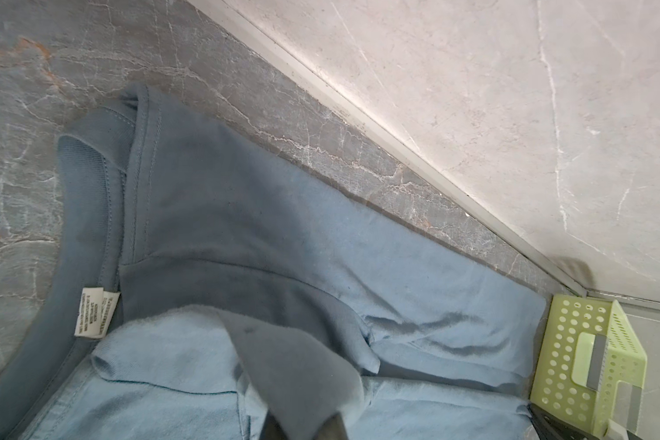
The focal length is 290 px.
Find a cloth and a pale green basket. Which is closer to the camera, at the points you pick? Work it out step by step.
Cloth: at (195, 221), depth ≈ 20.6 cm
Pale green basket: at (582, 318), depth ≈ 49.5 cm
Depths: 20.6 < 49.5
Closer to the camera: cloth
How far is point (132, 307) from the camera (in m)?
0.19
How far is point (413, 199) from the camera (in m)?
0.33
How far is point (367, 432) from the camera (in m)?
0.30
